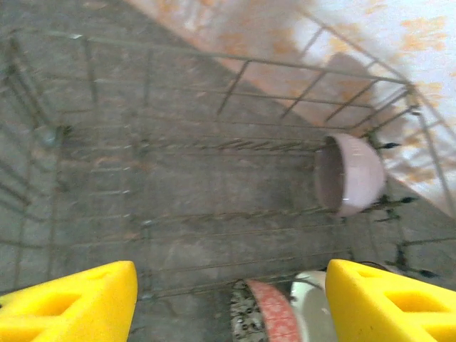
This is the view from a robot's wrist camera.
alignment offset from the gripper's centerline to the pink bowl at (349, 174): right: 13.9 centimeters / down: 7.7 centimeters
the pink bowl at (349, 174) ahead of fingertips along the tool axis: 22.2 centimeters
